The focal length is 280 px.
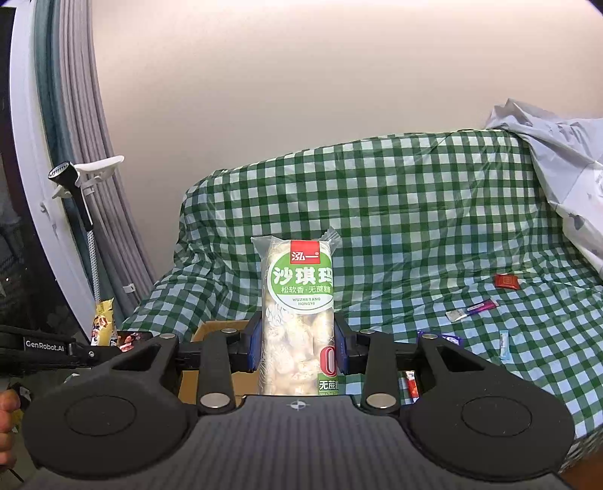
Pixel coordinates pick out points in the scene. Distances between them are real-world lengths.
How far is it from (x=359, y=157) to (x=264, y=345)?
0.755m

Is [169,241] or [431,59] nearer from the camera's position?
[431,59]

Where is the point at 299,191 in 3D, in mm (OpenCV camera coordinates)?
(2, -177, 815)

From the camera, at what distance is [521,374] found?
400mm

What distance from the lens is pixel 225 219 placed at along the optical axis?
0.864m

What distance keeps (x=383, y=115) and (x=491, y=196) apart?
43.6 cm

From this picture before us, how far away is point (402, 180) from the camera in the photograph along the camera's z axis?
0.761m

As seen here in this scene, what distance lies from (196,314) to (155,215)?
1.943ft

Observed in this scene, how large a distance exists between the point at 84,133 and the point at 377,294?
1219mm

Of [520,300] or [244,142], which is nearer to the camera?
[520,300]

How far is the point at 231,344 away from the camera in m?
0.096

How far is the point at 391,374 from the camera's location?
0.069 metres

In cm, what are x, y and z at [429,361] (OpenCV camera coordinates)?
(3.9, 3.2, 7.3)

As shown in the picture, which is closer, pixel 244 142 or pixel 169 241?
pixel 244 142

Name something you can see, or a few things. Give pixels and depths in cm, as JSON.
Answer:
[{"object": "purple stick", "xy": [472, 308], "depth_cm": 62.5}, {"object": "green label", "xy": [298, 308], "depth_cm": 12.0}, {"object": "yellow packet", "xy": [103, 320], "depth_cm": 20.9}, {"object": "red sachet", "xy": [504, 280], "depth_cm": 66.7}, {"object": "blue sachet", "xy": [504, 344], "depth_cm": 48.7}]

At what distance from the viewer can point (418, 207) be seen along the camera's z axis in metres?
0.764

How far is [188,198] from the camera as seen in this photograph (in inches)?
34.59

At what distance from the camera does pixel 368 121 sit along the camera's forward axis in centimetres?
82.3
